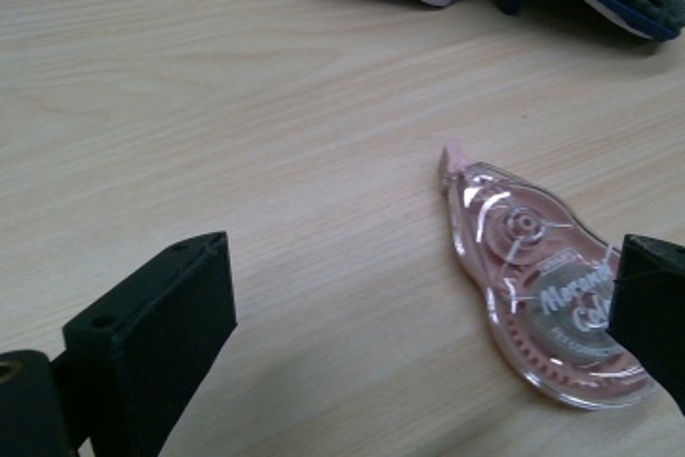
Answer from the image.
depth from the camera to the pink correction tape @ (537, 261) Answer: ~0.125 m
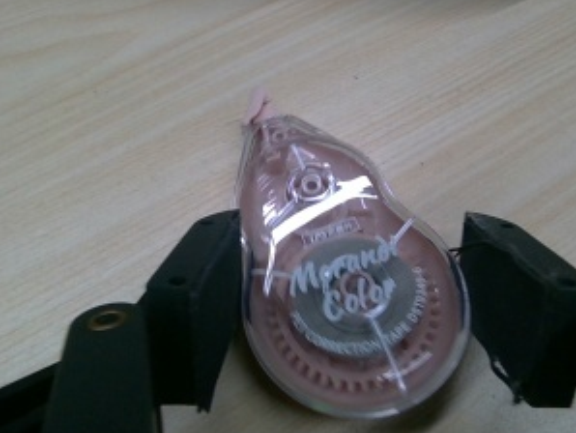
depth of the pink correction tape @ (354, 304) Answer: ~0.081 m
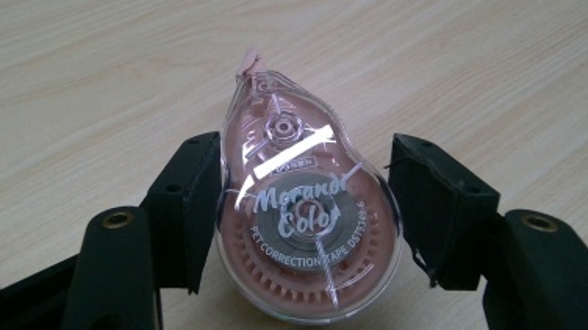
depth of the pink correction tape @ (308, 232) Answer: ~0.079 m
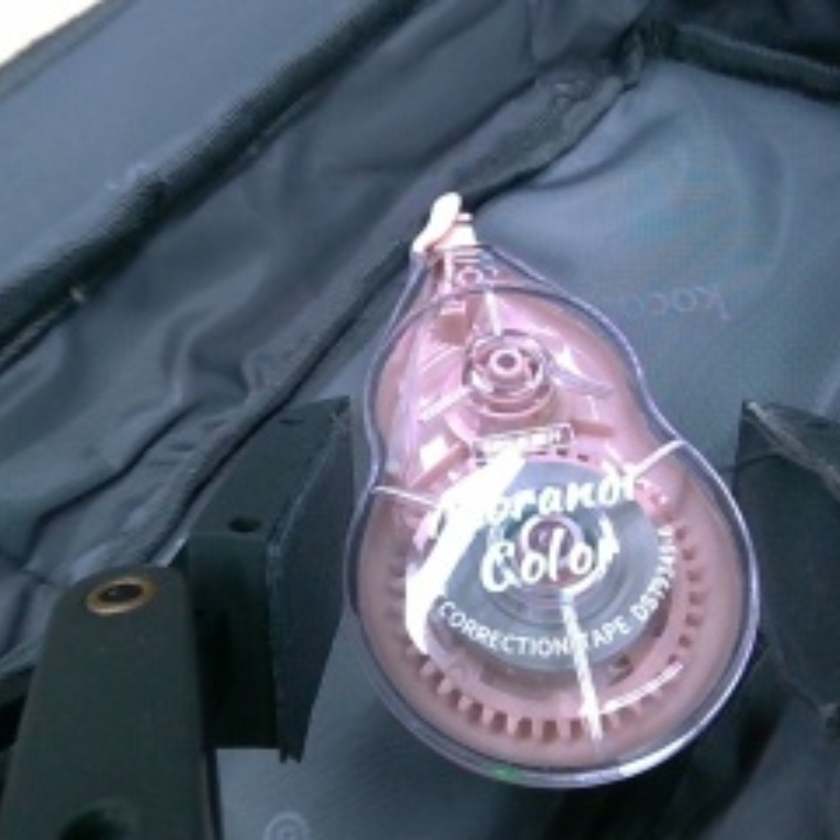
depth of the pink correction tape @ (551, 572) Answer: ~0.087 m
